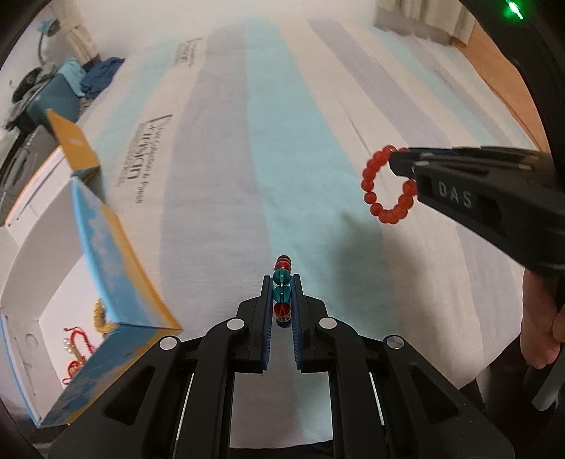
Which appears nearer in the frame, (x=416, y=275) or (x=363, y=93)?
(x=416, y=275)

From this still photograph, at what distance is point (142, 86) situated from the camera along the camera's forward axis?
1.652ft

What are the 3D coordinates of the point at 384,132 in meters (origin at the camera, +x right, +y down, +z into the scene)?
(0.199, -0.192, 0.354)

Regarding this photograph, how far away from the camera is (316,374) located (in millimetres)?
202

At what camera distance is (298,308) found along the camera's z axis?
89 mm

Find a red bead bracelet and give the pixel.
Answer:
[387, 187]

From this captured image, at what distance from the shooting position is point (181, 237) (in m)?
0.268

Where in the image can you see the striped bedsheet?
(300, 124)

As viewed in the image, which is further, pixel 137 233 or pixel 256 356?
pixel 137 233

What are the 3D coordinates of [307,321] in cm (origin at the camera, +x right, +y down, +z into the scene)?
(1.0, 3.5, 8.0)

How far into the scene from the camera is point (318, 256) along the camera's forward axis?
25.8 centimetres

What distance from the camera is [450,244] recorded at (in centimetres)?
25.7

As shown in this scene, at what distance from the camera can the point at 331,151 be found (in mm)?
330

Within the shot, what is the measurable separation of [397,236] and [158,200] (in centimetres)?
35.2

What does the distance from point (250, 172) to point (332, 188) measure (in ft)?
0.403

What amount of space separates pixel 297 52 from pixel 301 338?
769mm

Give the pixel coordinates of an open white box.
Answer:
(39,226)

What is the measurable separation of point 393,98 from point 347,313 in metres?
0.517

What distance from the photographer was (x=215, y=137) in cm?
35.5

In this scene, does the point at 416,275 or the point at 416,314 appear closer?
the point at 416,314

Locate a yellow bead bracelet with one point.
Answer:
[101,314]
